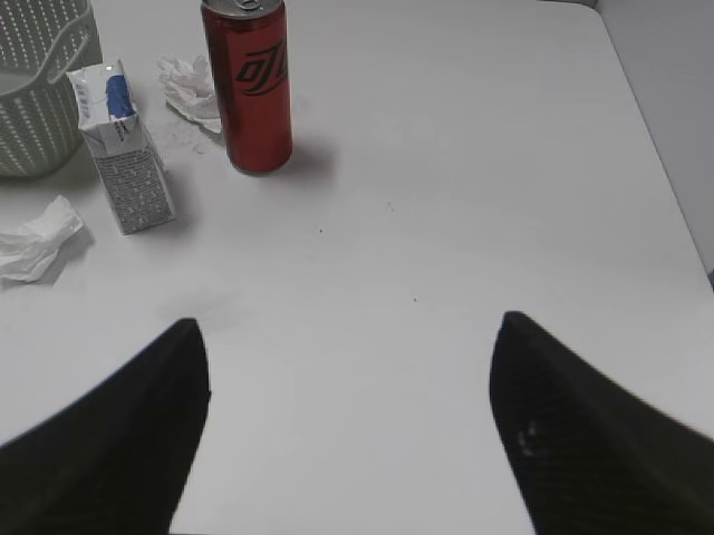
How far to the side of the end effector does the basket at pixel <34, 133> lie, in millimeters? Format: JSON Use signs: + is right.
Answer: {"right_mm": -234}
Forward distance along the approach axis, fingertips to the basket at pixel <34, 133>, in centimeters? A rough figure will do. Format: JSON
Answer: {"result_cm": 32}
